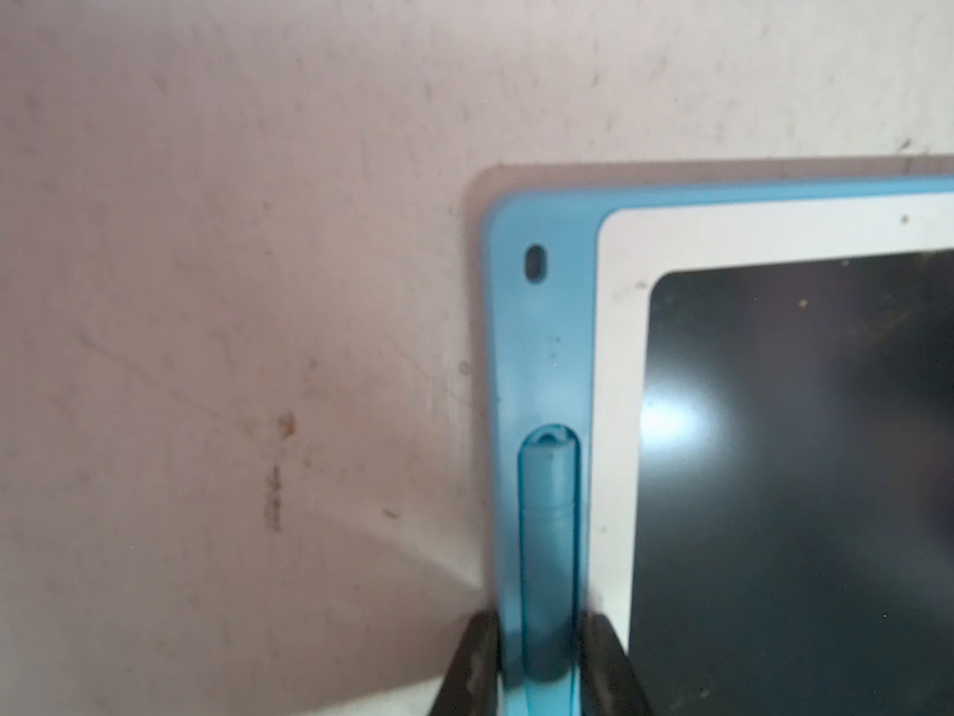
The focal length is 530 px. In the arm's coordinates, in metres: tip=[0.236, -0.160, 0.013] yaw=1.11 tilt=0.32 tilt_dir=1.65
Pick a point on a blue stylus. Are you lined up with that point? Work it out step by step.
Blue stylus: at (547, 534)
Going straight down, the gripper lands at: (531, 646)
Gap right in the image ≈ 0.002 m
Gap up in the image ≈ 0.023 m
Image right, in the arm's axes = (cos(yaw), sin(yaw)) = (cos(1.11), sin(1.11)) = (0.445, 0.896)
Image up, in the arm's axes = (-sin(yaw), cos(yaw)) = (-0.896, 0.445)
Move = gap right × image right + gap up × image up = 0.002 × (0.445, 0.896) + 0.023 × (-0.896, 0.445) = (-0.020, 0.012) m
New position = tip + move = (0.236, -0.160) + (-0.020, 0.012) = (0.216, -0.148) m
Length of the move = √((-0.020)² + 0.012²) = 0.023 m
Lined up (within 0.02 m)? 0.023 ≥ 0.02, so no
